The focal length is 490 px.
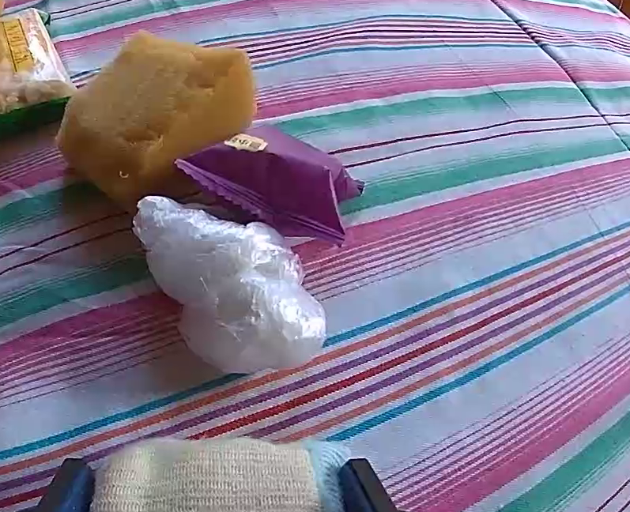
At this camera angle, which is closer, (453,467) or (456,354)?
(453,467)

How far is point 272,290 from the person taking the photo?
0.136 m

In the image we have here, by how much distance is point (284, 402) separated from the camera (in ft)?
0.491

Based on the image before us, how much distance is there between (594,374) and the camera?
179mm

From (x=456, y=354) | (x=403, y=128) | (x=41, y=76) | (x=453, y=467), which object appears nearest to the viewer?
(x=453, y=467)

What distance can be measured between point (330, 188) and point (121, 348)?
0.086 metres

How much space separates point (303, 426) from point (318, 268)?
0.059 meters

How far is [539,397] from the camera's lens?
168 millimetres

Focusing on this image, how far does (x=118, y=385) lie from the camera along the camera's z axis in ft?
0.468

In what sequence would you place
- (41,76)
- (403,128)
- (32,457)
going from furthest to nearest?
(403,128) → (41,76) → (32,457)

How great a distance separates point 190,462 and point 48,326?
8.1 centimetres

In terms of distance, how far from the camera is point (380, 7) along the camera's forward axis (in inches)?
11.84

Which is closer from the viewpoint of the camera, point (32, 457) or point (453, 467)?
point (32, 457)

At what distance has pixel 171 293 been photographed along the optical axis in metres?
0.138

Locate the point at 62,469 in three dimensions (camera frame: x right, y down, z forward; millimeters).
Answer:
(-57, 48, 92)

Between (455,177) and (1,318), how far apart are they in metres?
0.202

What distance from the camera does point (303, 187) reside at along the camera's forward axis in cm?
15.5

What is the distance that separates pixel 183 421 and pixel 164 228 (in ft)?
0.196

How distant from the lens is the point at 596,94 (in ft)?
1.015

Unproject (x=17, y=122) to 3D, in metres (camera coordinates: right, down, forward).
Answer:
(-0.133, -0.068, 0.190)

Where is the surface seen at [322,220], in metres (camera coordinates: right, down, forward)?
(0.002, -0.011, 0.153)

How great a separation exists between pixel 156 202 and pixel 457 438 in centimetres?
12.5

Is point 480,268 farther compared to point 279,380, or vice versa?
point 480,268
